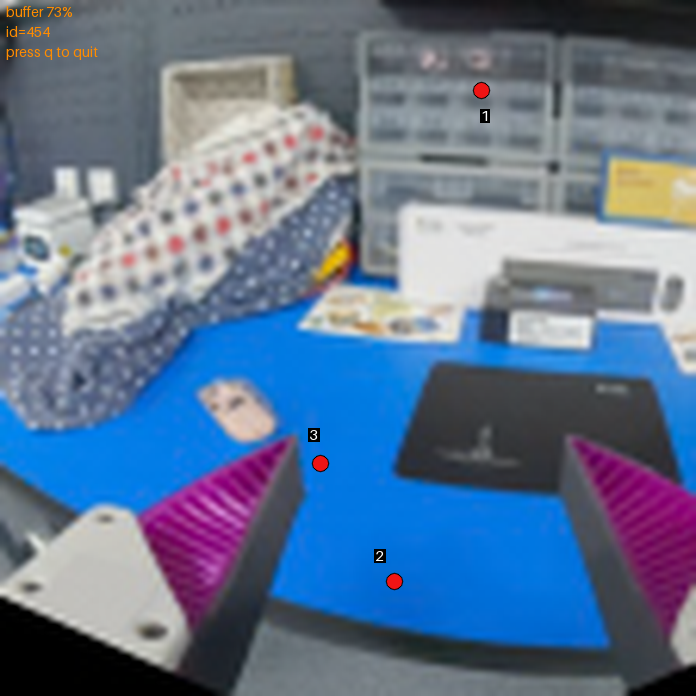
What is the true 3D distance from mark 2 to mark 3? 152 mm.
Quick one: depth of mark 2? 374 mm.
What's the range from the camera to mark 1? 678 mm.
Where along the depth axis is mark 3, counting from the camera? 499 mm.
